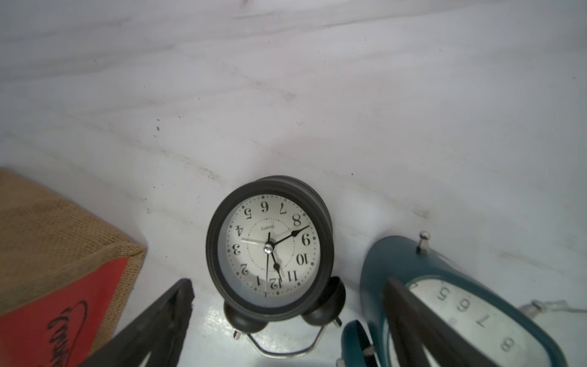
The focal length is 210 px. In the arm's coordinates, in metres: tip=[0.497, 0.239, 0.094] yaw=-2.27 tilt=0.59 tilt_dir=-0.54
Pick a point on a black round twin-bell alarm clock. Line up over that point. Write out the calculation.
Black round twin-bell alarm clock: at (270, 251)
Where the gripper would land: (293, 270)
Offset right in the image ≈ -0.015 m
Offset up in the image ≈ 0.011 m
Image right, in the arm's axes = (cos(yaw), sin(yaw)) = (cos(-2.27), sin(-2.27)) = (-0.644, -0.765)
Image up, in the arm's axes = (-sin(yaw), cos(yaw)) = (0.765, -0.644)
Move = offset right × image right + offset up × image up = -0.015 × (-0.644, -0.765) + 0.011 × (0.765, -0.644) = (0.018, 0.004) m
Goal = tip + move = (0.497, 0.239) + (0.018, 0.004) = (0.515, 0.243) m
Distance to move = √(0.018² + 0.004²) = 0.018 m
Lined up already (within 0.02 m)? 0.018 < 0.02, so yes
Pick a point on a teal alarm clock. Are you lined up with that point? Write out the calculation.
Teal alarm clock: at (470, 305)
Where the gripper would land: (293, 270)
Offset right in the image ≈ 0.094 m
Offset up in the image ≈ -0.011 m
Image right, in the arm's axes = (cos(yaw), sin(yaw)) = (cos(-2.27), sin(-2.27)) = (-0.644, -0.765)
Image up, in the arm's axes = (-sin(yaw), cos(yaw)) = (0.765, -0.644)
Move = offset right × image right + offset up × image up = 0.094 × (-0.644, -0.765) + (-0.011) × (0.765, -0.644) = (-0.069, -0.065) m
Goal = tip + move = (0.497, 0.239) + (-0.069, -0.065) = (0.428, 0.174) m
Distance to move = √((-0.069)² + (-0.065)²) = 0.095 m
Lined up (within 0.02 m)? 0.095 ≥ 0.02, so no
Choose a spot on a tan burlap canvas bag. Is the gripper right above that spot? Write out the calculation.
Tan burlap canvas bag: at (62, 282)
Where the gripper would land: (293, 270)
Offset right in the image ≈ -0.150 m
Offset up in the image ≈ -0.011 m
Image right, in the arm's axes = (cos(yaw), sin(yaw)) = (cos(-2.27), sin(-2.27)) = (-0.644, -0.765)
Image up, in the arm's axes = (-sin(yaw), cos(yaw)) = (0.765, -0.644)
Move = offset right × image right + offset up × image up = -0.150 × (-0.644, -0.765) + (-0.011) × (0.765, -0.644) = (0.088, 0.122) m
Goal = tip + move = (0.497, 0.239) + (0.088, 0.122) = (0.585, 0.361) m
Distance to move = √(0.088² + 0.122²) = 0.150 m
Lined up (within 0.02 m)? 0.150 ≥ 0.02, so no
